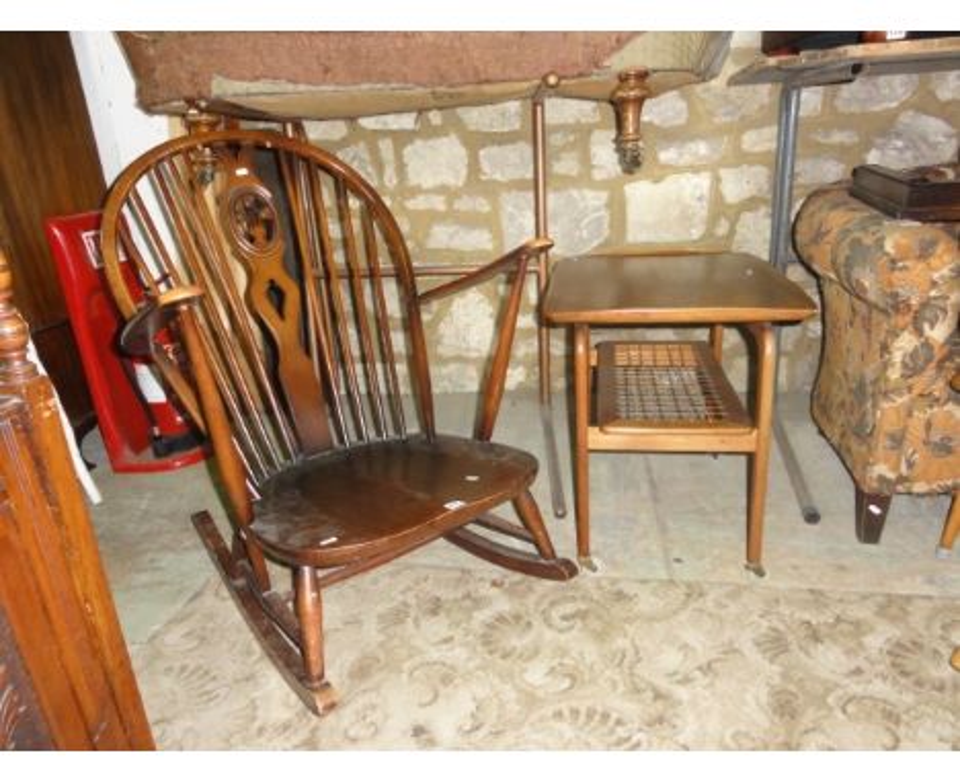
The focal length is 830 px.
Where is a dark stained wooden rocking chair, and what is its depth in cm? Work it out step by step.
Location: (308, 376)
Opposite edges: (189, 138), (398, 553)
Size in pixels = sqrt((398 - 189)**2 + (553 - 138)**2) = 465 px
True size ~ 75.4 cm
Depth = focal length * true size / size in pixels = 830 * 75.4 / 465 = 134.6 cm
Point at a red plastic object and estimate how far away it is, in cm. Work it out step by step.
Location: (103, 362)
Opposite edges: (58, 218), (158, 471)
Size in pixels = sqrt((158 - 58)**2 + (471 - 218)**2) = 272 px
True size ~ 61.4 cm
Depth = focal length * true size / size in pixels = 830 * 61.4 / 272 = 187.4 cm
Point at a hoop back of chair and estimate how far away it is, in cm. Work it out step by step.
Location: (280, 288)
Opposite edges: (165, 144), (394, 436)
Size in pixels = sqrt((394 - 165)**2 + (436 - 144)**2) = 371 px
True size ~ 62.6 cm
Depth = focal length * true size / size in pixels = 830 * 62.6 / 371 = 140.0 cm
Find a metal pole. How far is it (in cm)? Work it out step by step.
Location: (782, 261)
Opposite edges: (786, 81), (807, 520)
Size in pixels = sqrt((807 - 786)**2 + (520 - 81)**2) = 440 px
True size ~ 92.7 cm
Depth = focal length * true size / size in pixels = 830 * 92.7 / 440 = 174.9 cm
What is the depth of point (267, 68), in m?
1.221
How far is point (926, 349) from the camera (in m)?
1.343
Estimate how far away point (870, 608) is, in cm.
133.6
